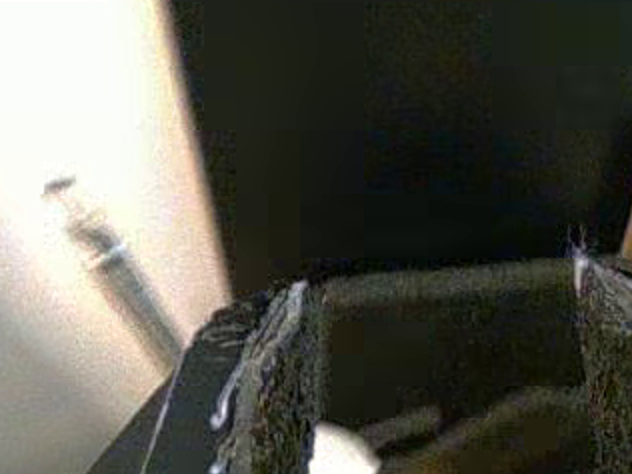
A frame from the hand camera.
Q: Quick one: depth of the spot at pixel column 123, row 463? (Unit: centimetres) Just the number.
A: 7.3
Q: If I'm looking through this camera, how far away is the spot at pixel column 211, row 97? (Unit: centimetres) Just the number.
A: 41.6
Q: The spot at pixel column 293, row 371 — depth? (Unit: centimetres) Just the number.
A: 9.3
Q: Verify: the spot at pixel column 211, row 179 has smaller depth from the camera than the spot at pixel column 613, row 313.
A: No
Q: how far is the spot at pixel column 293, row 371 from the spot at pixel column 169, row 449 in real life
(Unit: centimetres) Just the number.
A: 2.3
